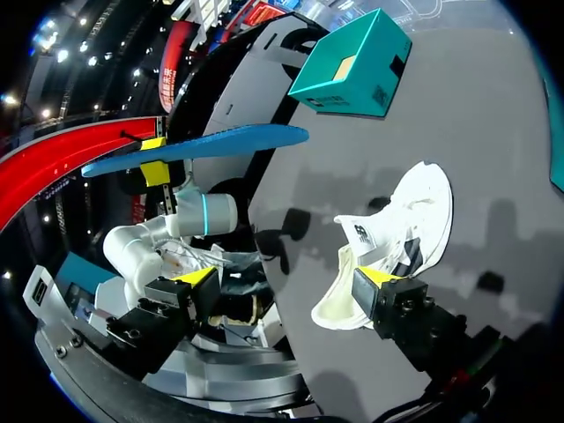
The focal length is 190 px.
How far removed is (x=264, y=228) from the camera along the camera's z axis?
78.5cm

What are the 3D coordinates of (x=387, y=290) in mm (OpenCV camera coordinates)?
(45, 39, 67)

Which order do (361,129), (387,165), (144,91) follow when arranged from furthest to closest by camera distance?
(144,91) → (361,129) → (387,165)

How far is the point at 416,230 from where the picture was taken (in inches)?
7.55

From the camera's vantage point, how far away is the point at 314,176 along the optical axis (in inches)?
22.53

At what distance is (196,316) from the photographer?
0.234ft

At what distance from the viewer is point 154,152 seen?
0.125m

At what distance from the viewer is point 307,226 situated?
1.723ft

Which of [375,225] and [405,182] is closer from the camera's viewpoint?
[375,225]

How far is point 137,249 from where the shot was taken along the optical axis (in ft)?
1.171

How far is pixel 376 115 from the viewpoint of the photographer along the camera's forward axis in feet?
1.245

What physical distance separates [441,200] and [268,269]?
594mm

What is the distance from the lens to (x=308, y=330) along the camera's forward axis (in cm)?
37.5

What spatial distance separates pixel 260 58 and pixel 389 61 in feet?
8.040

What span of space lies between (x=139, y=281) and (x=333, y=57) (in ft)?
3.257

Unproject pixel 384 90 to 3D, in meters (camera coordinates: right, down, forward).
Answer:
(0.228, -0.260, 0.331)

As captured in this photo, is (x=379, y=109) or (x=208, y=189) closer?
(x=379, y=109)

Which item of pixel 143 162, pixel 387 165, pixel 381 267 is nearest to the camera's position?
pixel 143 162

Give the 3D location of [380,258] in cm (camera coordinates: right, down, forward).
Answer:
(10.5, 6.2, 18.3)

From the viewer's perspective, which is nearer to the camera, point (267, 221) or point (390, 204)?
point (390, 204)

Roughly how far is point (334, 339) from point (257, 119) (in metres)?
2.605

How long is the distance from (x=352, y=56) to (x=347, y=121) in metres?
0.356

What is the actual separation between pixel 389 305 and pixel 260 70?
278.3 centimetres
